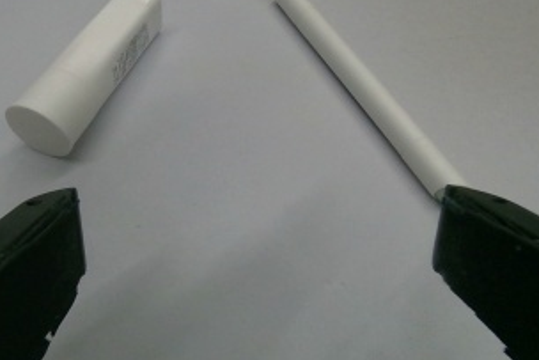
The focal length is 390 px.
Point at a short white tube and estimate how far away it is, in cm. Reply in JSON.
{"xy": [52, 112], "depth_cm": 13.2}
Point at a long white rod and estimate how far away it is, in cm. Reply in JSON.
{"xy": [435, 174], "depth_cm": 14.8}
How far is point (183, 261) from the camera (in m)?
0.130
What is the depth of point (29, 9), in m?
0.195
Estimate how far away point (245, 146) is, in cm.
15.9
